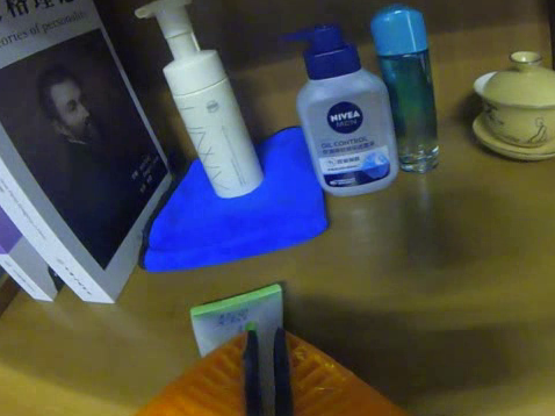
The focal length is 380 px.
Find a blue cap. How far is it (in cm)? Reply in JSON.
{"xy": [398, 33], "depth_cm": 20.5}
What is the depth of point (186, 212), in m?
0.277
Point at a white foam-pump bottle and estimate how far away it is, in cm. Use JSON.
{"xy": [207, 102], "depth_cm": 25.4}
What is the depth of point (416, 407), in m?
0.132
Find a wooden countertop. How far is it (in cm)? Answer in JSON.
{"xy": [503, 265], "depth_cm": 18.0}
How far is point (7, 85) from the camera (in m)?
0.184
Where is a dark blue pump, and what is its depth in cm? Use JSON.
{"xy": [343, 120], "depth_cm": 23.4}
